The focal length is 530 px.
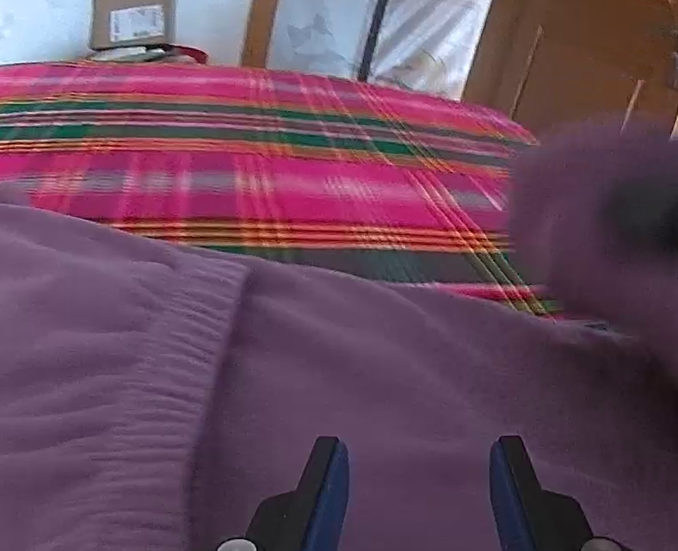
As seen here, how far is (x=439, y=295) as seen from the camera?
248mm

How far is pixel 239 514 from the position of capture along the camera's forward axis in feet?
0.490

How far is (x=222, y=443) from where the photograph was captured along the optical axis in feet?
0.559

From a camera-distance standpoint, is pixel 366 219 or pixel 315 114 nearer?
pixel 366 219

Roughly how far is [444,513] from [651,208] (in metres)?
0.118

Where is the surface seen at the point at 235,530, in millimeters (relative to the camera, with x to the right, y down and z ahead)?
(-33, 76, 144)

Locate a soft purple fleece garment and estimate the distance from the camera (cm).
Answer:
(100, 398), 15.0 cm

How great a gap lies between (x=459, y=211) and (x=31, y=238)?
290 millimetres

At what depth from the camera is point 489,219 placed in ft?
1.254

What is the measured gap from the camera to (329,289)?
237 millimetres

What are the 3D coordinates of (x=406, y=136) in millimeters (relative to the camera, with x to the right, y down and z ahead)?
(65, -141, 517)

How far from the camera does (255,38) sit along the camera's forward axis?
1.315m

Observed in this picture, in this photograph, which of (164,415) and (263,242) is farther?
(263,242)

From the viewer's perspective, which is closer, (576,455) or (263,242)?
(576,455)

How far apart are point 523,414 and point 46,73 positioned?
62.8 cm

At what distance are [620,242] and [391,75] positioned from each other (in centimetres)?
178.6

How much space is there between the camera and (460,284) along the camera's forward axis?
0.296 metres

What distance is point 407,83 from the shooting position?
1820 millimetres
